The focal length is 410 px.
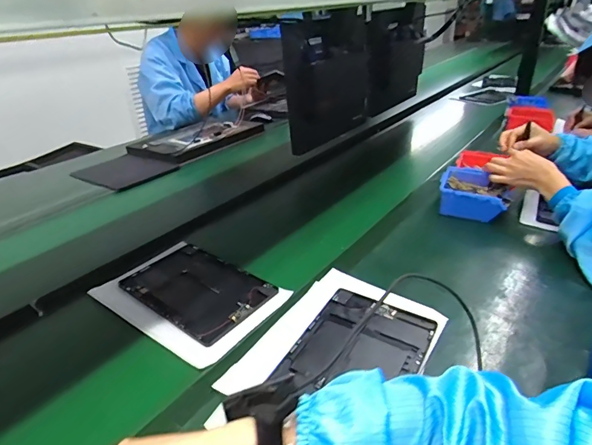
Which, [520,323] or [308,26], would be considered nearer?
[520,323]

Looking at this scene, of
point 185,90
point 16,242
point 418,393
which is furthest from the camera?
point 185,90

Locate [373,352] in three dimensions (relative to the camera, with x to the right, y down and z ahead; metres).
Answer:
(0.104, 0.173, 0.554)

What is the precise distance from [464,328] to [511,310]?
0.093m

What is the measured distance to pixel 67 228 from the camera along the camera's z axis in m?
0.995

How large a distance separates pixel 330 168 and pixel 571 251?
0.749 m

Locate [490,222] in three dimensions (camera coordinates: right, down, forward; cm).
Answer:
(36.8, 0.1, 78.6)

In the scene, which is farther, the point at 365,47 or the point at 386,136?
the point at 386,136

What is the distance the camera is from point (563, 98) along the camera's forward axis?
44.28 inches

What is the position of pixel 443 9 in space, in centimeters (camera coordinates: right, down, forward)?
(30.0, -43.4, 84.5)

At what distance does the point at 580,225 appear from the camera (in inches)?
25.71

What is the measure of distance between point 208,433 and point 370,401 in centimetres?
13.0

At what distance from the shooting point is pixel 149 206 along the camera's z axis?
105.6 centimetres

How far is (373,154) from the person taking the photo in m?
1.288

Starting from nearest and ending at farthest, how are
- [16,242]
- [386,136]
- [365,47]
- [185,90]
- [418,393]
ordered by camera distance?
[418,393] < [16,242] < [365,47] < [386,136] < [185,90]

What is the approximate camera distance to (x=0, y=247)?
91.5cm

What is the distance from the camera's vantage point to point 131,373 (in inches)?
22.33

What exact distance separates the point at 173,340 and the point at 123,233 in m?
0.493

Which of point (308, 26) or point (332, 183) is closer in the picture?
point (308, 26)

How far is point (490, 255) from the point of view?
711 millimetres

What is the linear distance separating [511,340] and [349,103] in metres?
0.839

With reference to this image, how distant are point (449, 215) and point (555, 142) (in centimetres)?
23.7

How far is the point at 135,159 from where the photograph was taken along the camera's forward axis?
3.956 feet
